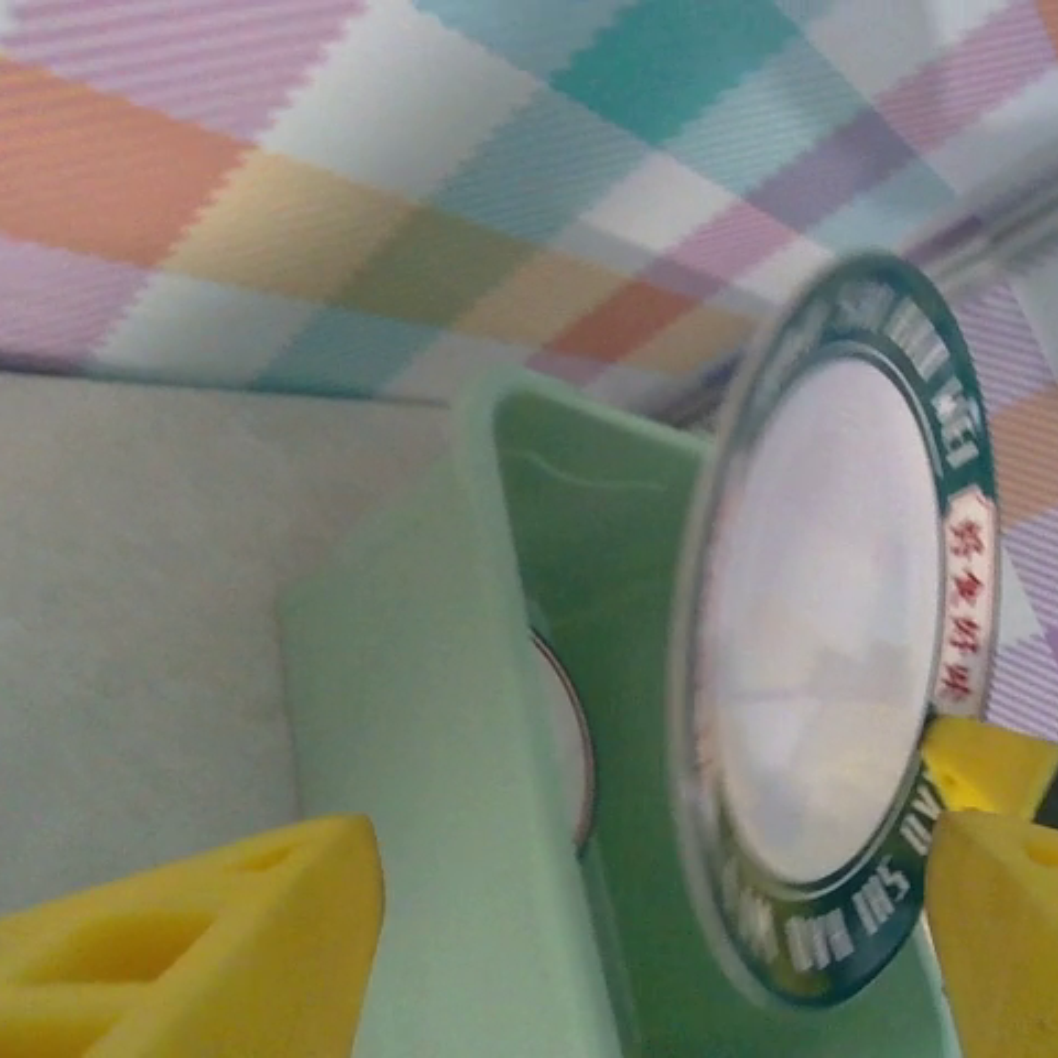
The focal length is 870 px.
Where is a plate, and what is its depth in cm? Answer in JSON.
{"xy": [838, 574], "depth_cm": 23.6}
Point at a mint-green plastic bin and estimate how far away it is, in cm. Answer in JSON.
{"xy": [519, 948], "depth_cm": 29.6}
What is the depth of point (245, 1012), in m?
0.06
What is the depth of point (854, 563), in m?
0.24
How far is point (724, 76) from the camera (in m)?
0.41
